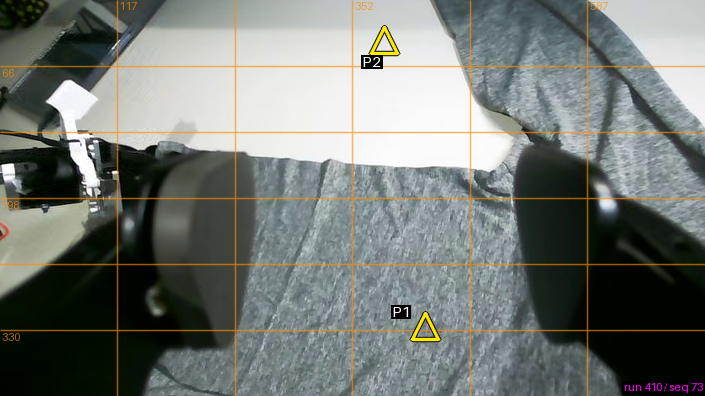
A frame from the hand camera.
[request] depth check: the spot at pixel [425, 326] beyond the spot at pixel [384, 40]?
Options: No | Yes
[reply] No
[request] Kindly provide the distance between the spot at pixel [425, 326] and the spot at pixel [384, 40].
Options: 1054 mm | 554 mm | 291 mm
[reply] 291 mm
